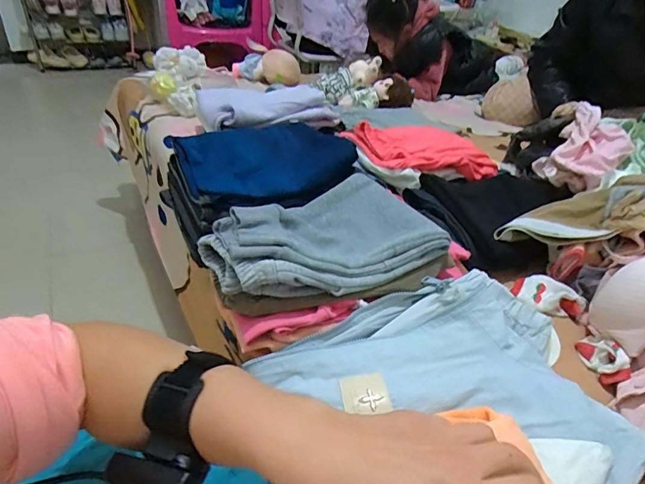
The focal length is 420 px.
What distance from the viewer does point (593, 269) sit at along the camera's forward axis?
571 millimetres

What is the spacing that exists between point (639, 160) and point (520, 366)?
1.668ft

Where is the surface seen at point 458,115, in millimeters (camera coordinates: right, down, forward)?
(429, -399, 1329)

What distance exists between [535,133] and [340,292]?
0.570 m

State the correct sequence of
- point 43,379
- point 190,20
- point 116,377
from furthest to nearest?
point 190,20
point 116,377
point 43,379

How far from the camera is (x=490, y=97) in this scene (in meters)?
1.276

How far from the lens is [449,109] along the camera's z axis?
53.22 inches

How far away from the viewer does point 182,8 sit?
2.144m

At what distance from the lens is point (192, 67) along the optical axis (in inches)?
49.61

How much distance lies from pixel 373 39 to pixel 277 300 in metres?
1.148

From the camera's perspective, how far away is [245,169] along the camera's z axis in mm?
689

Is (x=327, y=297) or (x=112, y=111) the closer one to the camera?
(x=327, y=297)

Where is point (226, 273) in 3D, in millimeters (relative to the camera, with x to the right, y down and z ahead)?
(-110, 36, 483)

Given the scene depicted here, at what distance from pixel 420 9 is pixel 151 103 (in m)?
0.852

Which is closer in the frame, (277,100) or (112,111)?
(277,100)

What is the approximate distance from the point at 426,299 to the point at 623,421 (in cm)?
22.2

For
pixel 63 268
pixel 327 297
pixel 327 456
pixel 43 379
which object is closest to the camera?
pixel 327 456

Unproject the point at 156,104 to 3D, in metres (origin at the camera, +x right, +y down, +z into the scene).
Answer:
(-0.445, -0.369, 1.131)

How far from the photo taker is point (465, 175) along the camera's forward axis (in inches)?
32.37

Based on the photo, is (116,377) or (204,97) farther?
(204,97)

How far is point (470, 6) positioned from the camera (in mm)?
2286

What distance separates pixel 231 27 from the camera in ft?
7.457

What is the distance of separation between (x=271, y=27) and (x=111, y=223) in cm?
138.3
